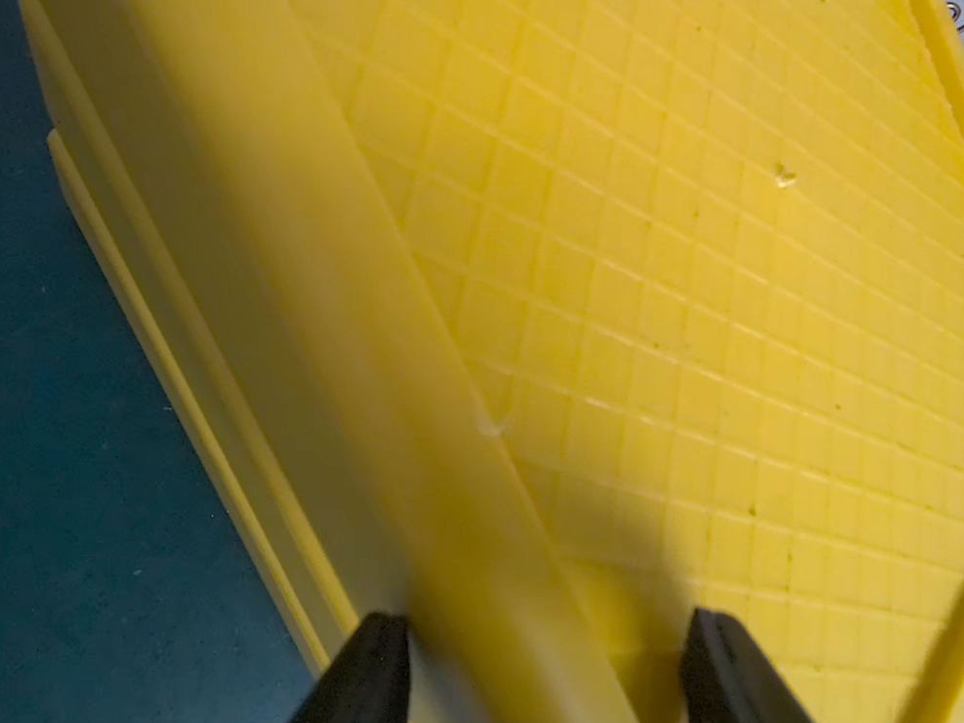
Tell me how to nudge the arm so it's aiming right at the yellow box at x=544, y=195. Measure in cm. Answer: 0.2 cm left and 5.6 cm up.
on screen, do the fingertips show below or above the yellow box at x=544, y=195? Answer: Below.
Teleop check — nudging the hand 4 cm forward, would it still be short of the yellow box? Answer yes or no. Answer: no
